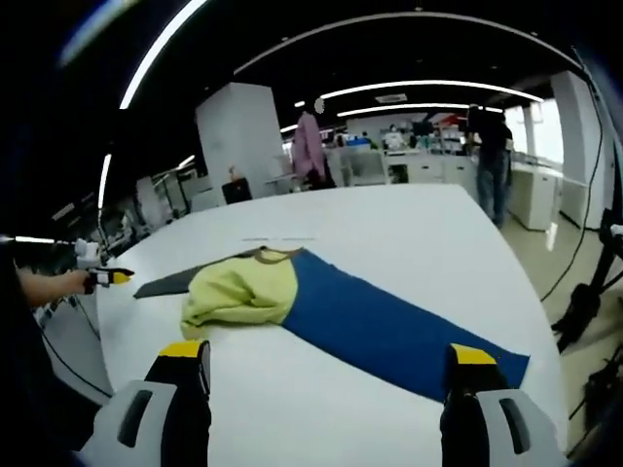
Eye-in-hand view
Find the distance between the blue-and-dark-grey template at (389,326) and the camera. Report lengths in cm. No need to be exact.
23
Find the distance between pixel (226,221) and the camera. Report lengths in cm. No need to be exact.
94
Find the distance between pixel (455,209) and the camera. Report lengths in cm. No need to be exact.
52
